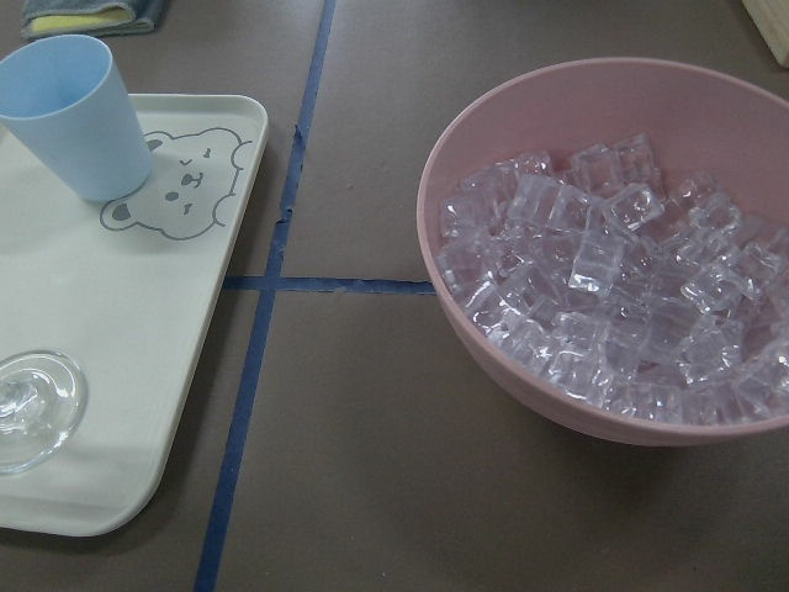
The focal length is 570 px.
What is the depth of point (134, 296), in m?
0.355
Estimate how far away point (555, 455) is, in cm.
29.1
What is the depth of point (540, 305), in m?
0.264
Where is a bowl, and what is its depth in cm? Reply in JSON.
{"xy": [710, 122], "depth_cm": 30.2}
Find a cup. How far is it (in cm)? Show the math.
Position in the image: (107, 154)
Endpoints: (22, 141), (130, 98)
Apparent size = √((130 − 22)² + (141 − 98)²) = 116 px
Actual size ≈ 6.8 cm
Depth = focal length × actual size / apparent size = 570 × 6.8 / 116 = 33.4 cm
